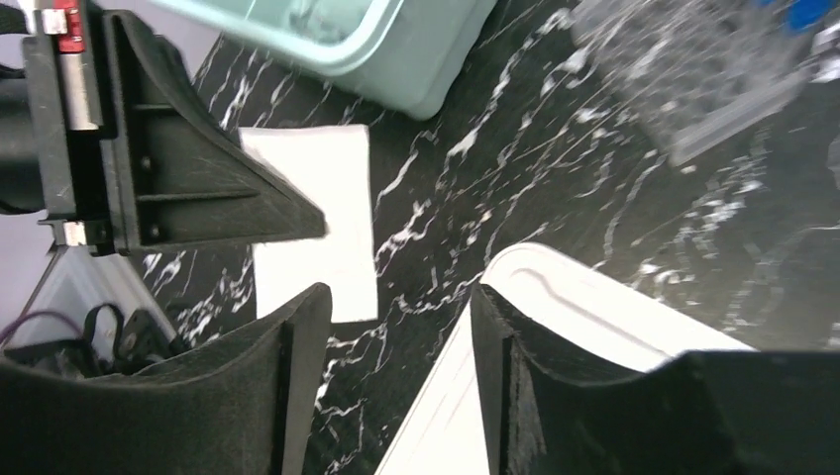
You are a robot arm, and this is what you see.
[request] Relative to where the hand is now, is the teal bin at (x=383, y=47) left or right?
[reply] left
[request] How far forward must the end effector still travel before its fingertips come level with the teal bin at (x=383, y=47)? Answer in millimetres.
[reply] 187mm
